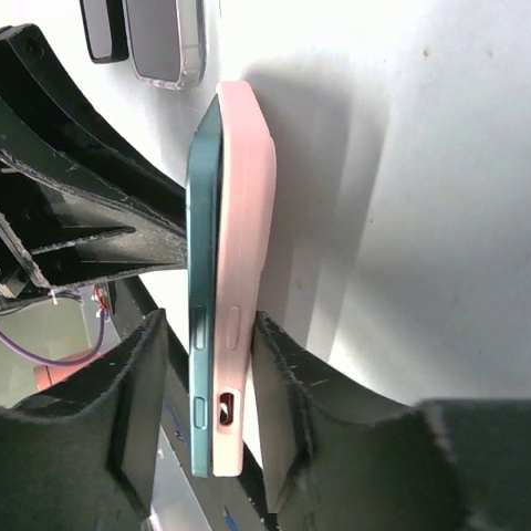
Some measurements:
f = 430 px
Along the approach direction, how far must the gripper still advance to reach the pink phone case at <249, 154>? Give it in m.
0.005m.
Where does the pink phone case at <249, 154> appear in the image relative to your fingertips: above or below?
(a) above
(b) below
a
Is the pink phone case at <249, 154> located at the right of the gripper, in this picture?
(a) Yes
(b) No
a
